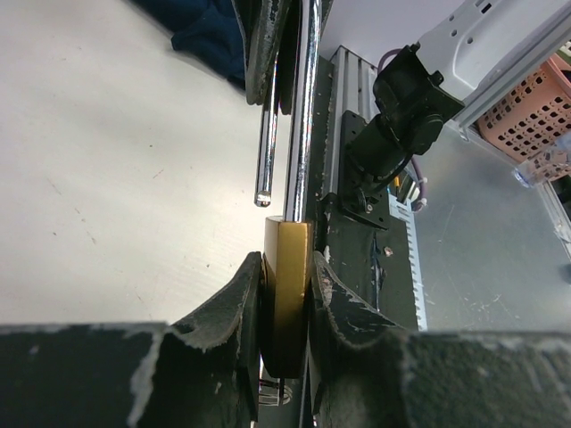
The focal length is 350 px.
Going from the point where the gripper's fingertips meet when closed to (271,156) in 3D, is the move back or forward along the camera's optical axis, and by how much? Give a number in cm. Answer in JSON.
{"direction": "back", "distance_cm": 1.8}

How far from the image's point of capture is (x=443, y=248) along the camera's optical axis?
45.3 cm

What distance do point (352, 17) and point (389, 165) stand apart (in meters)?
0.354

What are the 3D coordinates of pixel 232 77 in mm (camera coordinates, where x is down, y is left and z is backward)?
(-168, 72, -427)

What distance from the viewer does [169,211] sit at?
0.966 feet

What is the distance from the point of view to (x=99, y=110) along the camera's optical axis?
1.036 feet

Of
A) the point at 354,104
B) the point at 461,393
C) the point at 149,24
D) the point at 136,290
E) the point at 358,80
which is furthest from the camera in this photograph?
the point at 358,80

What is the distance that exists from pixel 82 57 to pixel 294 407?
37.6cm

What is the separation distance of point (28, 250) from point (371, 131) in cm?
34.9

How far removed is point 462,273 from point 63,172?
446 millimetres

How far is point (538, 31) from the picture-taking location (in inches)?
23.07

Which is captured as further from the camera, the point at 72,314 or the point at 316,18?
the point at 72,314

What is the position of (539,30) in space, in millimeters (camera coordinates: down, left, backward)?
(-311, -422, -586)

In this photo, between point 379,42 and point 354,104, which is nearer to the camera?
point 354,104

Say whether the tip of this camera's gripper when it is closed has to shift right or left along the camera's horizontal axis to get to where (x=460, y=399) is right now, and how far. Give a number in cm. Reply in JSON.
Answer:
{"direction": "right", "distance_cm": 1.7}

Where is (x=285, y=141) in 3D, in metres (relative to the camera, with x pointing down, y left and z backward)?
(-0.087, 0.007, -0.421)

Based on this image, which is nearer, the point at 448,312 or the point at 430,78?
the point at 430,78

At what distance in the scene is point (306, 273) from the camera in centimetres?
10.3

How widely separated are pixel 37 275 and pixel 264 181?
0.610 ft

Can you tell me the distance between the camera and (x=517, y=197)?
0.663 meters

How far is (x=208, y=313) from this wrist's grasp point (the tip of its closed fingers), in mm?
68

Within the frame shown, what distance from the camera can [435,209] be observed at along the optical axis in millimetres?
498

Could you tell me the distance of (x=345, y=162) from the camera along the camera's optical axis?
0.437 m

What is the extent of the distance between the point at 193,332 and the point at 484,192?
25.48 inches

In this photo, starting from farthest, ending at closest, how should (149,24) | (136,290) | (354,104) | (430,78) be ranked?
(354,104) → (149,24) → (430,78) → (136,290)

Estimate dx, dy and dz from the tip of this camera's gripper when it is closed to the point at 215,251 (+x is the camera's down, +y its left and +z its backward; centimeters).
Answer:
(1.3, 6.2, -14.6)

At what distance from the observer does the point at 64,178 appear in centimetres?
26.6
